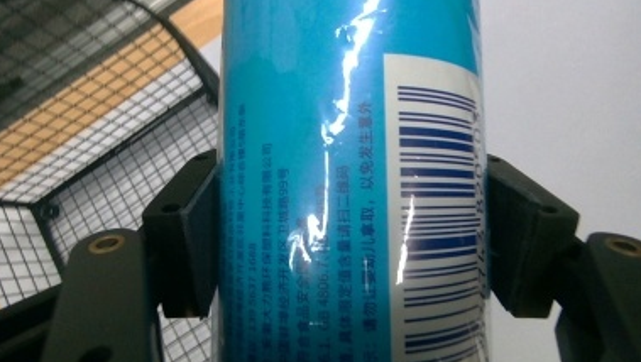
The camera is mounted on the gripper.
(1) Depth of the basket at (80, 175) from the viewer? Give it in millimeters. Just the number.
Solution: 317
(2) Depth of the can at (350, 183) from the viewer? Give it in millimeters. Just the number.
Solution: 66
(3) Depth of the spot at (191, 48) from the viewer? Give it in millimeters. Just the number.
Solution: 264
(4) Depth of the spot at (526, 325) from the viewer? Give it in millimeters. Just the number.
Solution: 268
